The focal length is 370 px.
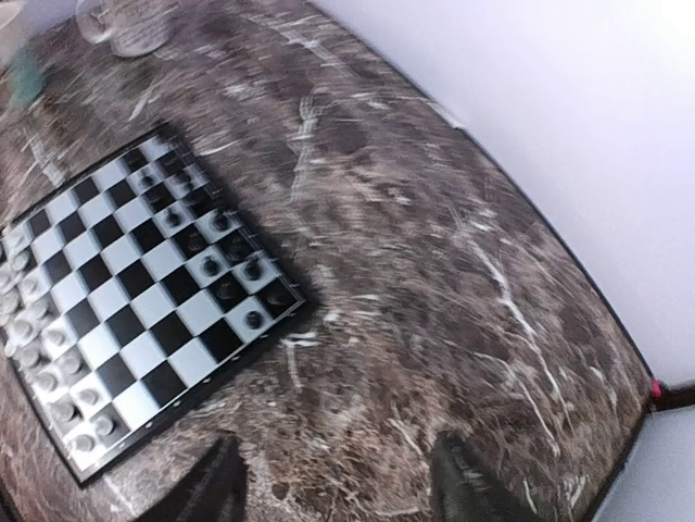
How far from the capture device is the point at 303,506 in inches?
10.92

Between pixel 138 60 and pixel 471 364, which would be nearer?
pixel 471 364

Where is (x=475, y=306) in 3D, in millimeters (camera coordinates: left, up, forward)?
(-153, -49, 393)

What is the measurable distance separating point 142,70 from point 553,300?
25.42 inches

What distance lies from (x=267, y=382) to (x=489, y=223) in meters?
0.326

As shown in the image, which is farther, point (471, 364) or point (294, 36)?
point (294, 36)

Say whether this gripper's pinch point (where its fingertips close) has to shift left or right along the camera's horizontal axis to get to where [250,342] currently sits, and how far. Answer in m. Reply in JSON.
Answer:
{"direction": "left", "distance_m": 0.076}

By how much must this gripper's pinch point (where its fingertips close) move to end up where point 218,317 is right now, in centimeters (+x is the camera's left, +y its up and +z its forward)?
(10.5, 0.4, 22.1)

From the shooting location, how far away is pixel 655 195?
0.341 m

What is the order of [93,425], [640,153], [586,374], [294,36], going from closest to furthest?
[93,425] → [640,153] → [586,374] → [294,36]

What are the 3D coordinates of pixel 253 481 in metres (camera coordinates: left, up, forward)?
(0.073, -0.189, 0.278)

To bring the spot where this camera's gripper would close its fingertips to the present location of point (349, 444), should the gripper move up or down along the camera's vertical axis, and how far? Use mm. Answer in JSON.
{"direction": "down", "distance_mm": 112}

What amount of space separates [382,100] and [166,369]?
1.437 ft

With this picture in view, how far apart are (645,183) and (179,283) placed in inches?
21.25

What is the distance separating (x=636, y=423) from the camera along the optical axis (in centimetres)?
37.7

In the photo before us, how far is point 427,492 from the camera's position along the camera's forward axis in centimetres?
30.2

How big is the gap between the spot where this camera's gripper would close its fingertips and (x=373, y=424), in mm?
249

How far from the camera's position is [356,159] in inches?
17.36

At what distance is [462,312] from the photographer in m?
0.386

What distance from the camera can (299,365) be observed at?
329mm

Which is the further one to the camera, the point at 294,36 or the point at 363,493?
the point at 294,36

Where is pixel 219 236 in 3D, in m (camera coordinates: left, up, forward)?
(0.113, 0.024, 0.345)

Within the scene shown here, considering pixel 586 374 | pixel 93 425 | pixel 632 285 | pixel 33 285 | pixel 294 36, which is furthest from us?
pixel 294 36

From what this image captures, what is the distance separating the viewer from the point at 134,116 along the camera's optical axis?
40.2 cm

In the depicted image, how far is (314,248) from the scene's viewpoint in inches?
14.97

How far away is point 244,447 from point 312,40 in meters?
0.571

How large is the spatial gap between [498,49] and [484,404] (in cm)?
44.2
